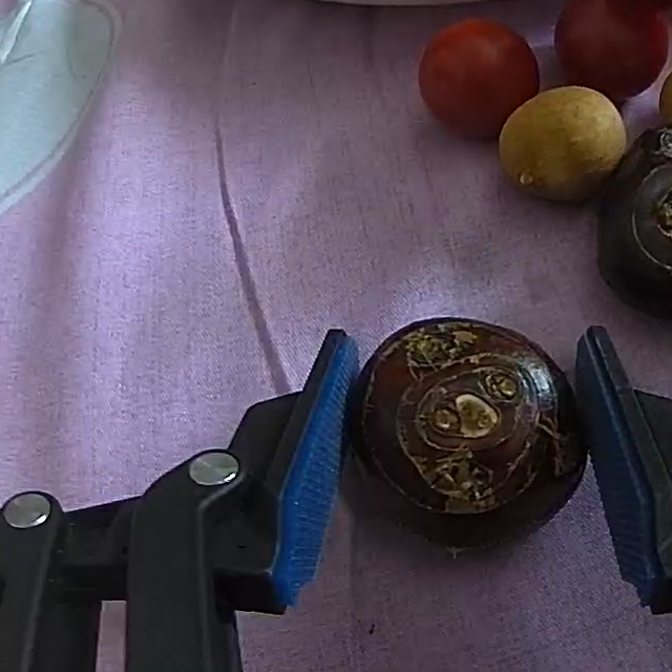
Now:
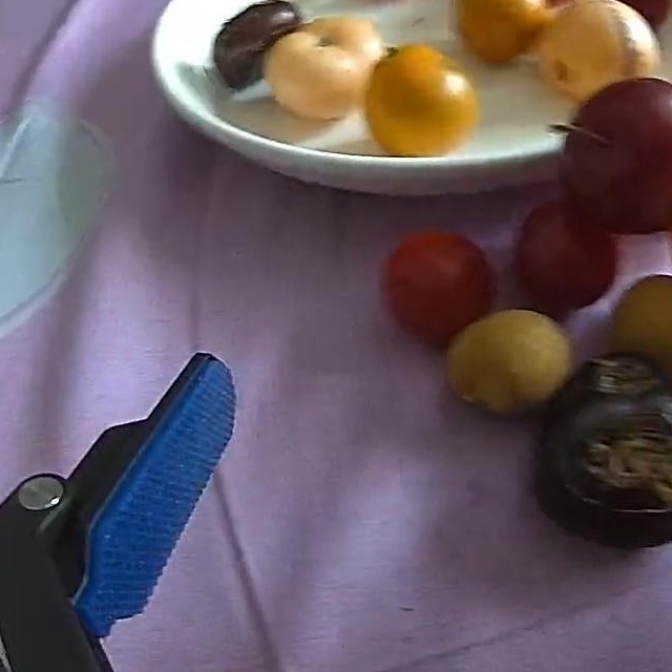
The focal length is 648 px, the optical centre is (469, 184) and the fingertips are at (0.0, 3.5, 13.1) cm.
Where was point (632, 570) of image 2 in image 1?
out of view
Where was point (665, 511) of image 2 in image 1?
out of view
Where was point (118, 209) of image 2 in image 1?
[128, 64]
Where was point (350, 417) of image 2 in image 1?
[393, 220]
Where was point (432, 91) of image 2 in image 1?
out of view
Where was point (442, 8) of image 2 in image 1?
out of view
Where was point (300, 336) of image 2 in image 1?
[332, 149]
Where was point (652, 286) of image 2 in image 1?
out of view
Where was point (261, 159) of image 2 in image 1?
out of view
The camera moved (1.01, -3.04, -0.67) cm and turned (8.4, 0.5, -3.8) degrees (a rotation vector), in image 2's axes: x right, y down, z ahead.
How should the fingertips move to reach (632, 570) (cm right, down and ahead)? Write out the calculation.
In image 1: out of view, so can't triangulate
Estimated depth ≈ 12.6 cm
Right of the camera ≈ 3.7 cm
Down from the camera ≈ 8.8 cm
Offset = (right, down, depth) - fingertips = (3.7, 8.8, 12.6) - (0.0, 3.5, 13.1) = (3.7, 5.3, -0.5) cm
Between the fingers? no
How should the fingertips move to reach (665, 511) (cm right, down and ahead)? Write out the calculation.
In image 1: out of view, so can't triangulate
Estimated depth ≈ 12.3 cm
Right of the camera ≈ 4.2 cm
Down from the camera ≈ 7.1 cm
Offset = (right, down, depth) - fingertips = (4.2, 7.1, 12.3) - (0.0, 3.5, 13.1) = (4.2, 3.6, -0.8) cm
Between the fingers? no
